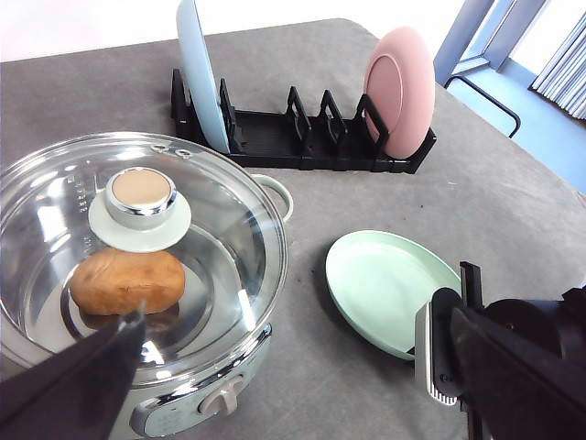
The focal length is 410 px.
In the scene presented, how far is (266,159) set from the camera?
0.633 m

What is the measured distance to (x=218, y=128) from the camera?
0.527 meters

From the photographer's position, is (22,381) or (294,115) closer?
(22,381)

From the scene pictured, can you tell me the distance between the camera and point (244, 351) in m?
0.316

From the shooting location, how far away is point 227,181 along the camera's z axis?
41.8 cm

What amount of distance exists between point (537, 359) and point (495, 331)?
0.013m

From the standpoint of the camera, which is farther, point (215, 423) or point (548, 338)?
point (215, 423)

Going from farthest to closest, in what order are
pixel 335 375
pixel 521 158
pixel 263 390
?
pixel 521 158
pixel 335 375
pixel 263 390

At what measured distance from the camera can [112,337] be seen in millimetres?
90

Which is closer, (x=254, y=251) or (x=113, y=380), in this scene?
(x=113, y=380)

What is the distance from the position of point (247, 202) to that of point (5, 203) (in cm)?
19.7

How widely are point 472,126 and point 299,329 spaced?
2.179ft

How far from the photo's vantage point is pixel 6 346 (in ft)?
0.850

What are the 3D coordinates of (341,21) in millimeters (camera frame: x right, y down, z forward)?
(98, -522, 1103)

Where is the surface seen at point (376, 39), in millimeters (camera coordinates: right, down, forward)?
(186, -465, 1084)

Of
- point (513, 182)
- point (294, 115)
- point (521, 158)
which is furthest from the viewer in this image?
point (521, 158)

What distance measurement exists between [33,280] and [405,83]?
50.8 cm

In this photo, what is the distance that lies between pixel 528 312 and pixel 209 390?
23.2 cm

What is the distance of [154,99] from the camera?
67.3 cm

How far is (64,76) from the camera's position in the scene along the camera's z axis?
0.647m

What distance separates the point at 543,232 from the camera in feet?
2.402

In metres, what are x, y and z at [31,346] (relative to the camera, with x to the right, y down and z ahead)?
(-0.177, 0.082, 0.269)

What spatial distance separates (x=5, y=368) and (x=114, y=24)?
642 millimetres
